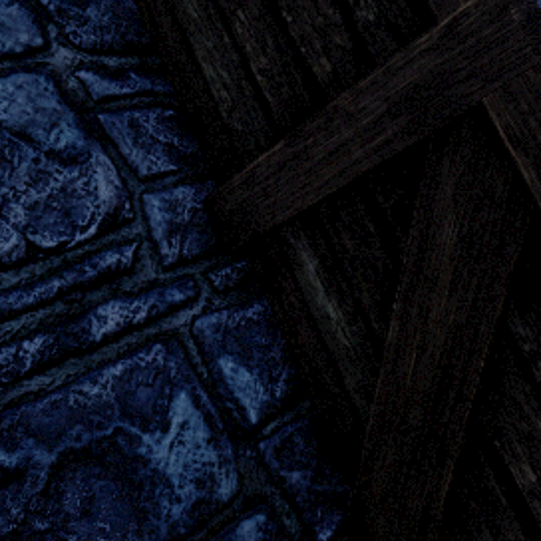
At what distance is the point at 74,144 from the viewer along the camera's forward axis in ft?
6.92

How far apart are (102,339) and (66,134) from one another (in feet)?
2.21

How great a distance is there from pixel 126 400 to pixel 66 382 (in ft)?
0.60

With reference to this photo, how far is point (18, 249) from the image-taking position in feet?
6.32

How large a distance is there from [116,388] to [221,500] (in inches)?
18.2

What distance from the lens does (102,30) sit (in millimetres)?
2289

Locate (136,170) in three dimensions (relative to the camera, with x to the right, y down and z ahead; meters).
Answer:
(-0.46, -0.37, 2.22)

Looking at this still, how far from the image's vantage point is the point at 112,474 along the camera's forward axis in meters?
1.93

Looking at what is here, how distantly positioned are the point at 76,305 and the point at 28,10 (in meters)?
1.04

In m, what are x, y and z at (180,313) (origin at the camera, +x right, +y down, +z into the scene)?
(-0.29, 0.11, 2.17)

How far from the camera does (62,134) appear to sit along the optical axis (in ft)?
6.87

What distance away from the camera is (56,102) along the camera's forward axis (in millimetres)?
2112

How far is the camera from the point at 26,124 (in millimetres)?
2035

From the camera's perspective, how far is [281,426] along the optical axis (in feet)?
7.45

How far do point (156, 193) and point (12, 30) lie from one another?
73 centimetres

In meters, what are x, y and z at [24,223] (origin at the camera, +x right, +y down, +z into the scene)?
(-0.72, -0.16, 1.96)

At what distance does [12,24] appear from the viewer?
209 cm
